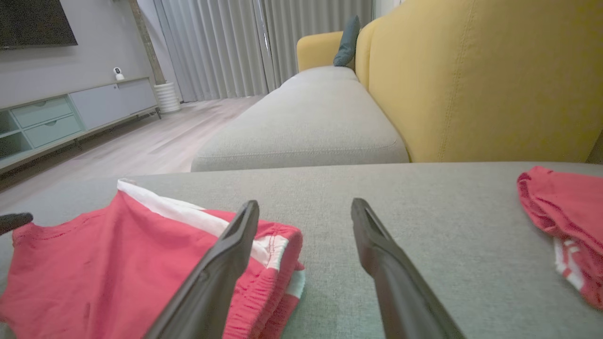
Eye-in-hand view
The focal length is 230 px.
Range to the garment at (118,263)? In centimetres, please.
about 18.0 cm
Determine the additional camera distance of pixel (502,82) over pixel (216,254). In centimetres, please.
about 28.5 cm
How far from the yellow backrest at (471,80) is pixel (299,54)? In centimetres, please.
about 254.0 cm
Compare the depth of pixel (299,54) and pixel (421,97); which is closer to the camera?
pixel (421,97)
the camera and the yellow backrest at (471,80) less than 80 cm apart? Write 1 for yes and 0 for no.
1
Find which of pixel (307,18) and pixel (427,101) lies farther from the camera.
pixel (307,18)
